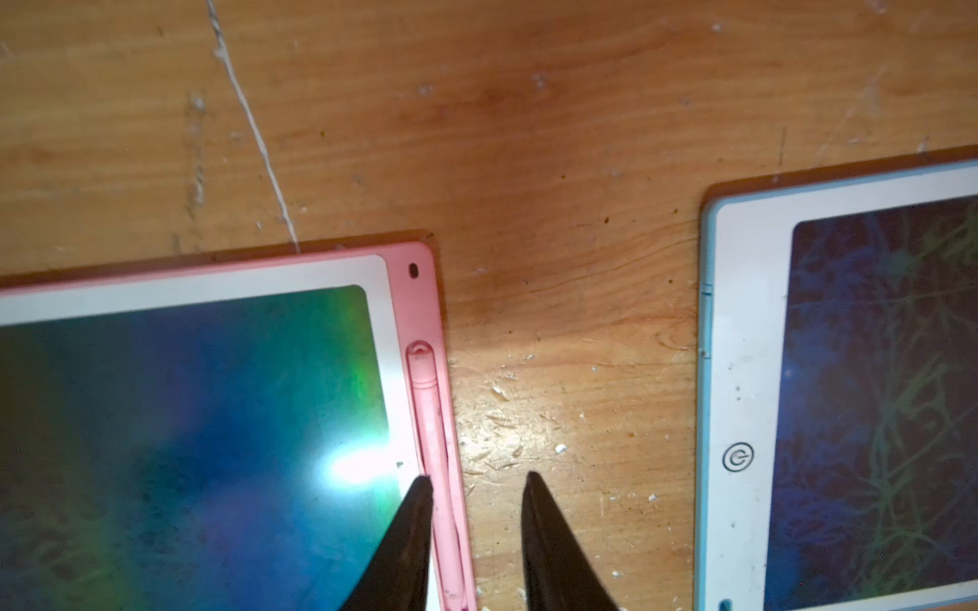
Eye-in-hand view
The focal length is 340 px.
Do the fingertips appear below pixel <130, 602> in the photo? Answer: no
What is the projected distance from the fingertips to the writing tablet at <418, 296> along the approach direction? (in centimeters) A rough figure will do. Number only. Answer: 5
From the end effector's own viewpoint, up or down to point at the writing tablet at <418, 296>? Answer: up
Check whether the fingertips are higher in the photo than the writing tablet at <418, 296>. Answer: no
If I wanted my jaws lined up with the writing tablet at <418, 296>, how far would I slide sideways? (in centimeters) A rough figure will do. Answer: left by 2
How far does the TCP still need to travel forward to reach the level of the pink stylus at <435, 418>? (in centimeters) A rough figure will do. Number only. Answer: 4
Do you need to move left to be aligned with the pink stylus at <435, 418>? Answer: yes
